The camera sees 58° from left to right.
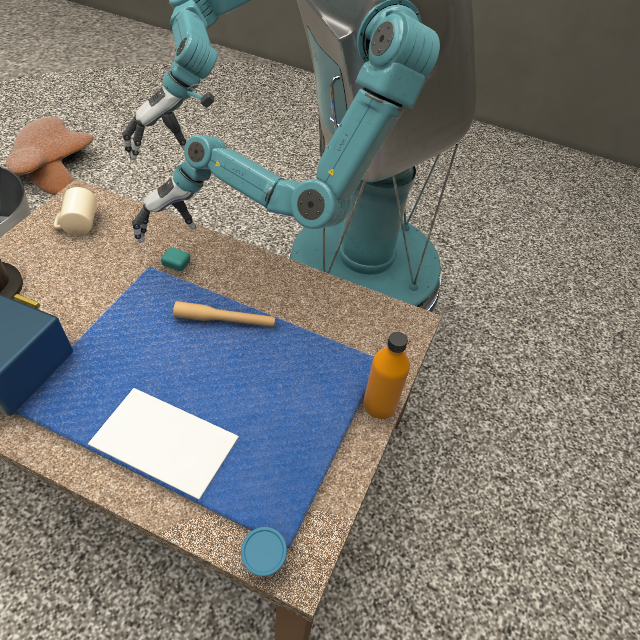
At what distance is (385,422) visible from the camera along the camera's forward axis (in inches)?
46.06

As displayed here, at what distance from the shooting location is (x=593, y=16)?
229.9cm

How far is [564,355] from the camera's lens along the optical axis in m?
1.88

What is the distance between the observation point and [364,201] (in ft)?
4.90

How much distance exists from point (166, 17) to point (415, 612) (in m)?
3.09

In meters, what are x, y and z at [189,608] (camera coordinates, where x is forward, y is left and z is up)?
(1.315, 0.295, -0.653)

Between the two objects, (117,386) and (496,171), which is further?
(496,171)

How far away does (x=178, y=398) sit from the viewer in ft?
3.79

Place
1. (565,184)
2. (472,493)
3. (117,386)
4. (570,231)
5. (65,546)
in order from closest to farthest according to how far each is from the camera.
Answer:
(117,386)
(65,546)
(472,493)
(570,231)
(565,184)

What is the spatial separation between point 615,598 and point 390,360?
0.90 m

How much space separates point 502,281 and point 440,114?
1028mm

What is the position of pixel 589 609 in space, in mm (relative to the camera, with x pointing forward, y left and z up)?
(1376, -638, -685)

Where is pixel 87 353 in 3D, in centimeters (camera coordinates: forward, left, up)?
(121.0, 48.4, -7.0)

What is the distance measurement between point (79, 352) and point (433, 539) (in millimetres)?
955

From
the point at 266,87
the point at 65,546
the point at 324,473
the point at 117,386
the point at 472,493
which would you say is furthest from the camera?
the point at 266,87

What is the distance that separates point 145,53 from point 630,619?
3.09m

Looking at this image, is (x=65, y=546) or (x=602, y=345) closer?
(x=65, y=546)

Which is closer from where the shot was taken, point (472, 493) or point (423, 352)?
point (423, 352)

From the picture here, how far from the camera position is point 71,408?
1.12 metres

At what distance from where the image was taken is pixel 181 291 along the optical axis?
134.1 cm

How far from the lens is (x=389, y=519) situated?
1.48m

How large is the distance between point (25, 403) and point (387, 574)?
2.953 feet

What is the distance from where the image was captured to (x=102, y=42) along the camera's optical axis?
9.937 ft
